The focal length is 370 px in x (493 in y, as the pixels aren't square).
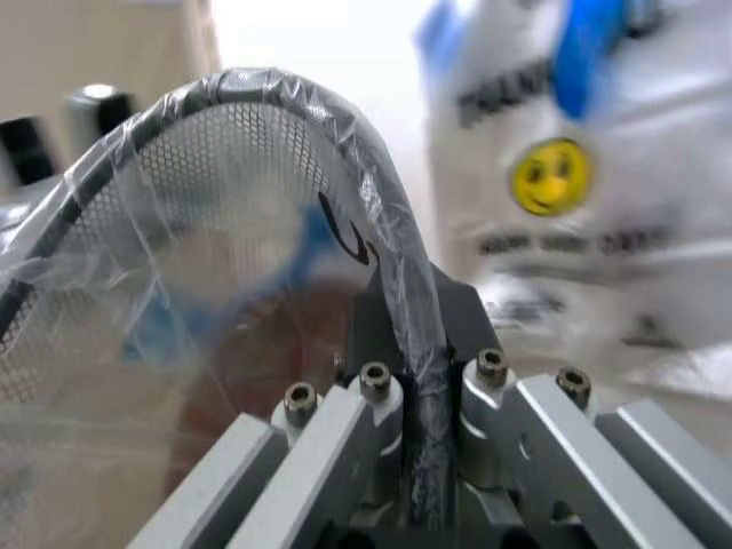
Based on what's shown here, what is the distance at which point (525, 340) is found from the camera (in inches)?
18.12

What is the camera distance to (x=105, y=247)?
0.17 metres

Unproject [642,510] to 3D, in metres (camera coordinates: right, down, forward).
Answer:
(0.043, 0.027, 0.057)

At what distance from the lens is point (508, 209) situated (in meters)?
0.46

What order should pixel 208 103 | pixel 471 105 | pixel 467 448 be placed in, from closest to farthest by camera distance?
1. pixel 467 448
2. pixel 208 103
3. pixel 471 105

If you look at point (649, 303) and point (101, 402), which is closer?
point (101, 402)

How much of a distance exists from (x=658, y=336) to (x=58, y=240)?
0.43m

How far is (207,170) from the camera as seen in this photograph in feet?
0.53

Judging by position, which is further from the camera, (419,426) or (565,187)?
(565,187)

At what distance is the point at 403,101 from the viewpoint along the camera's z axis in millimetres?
555

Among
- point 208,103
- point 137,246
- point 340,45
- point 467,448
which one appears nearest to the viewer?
point 467,448

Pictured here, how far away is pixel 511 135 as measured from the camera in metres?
0.44

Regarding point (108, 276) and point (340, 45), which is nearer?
point (108, 276)

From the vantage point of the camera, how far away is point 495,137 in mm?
455

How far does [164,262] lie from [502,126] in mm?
398

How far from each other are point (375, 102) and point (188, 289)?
0.47 metres

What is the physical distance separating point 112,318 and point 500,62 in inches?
17.01

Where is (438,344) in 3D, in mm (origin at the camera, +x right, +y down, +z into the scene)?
(20, 13, 99)

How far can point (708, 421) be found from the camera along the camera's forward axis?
33.6 cm

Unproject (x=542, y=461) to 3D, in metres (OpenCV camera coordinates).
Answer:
(0.036, 0.027, 0.074)

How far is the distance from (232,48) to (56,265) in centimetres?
85.3

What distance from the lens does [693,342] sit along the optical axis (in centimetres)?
30.9

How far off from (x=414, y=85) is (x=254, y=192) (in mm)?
431
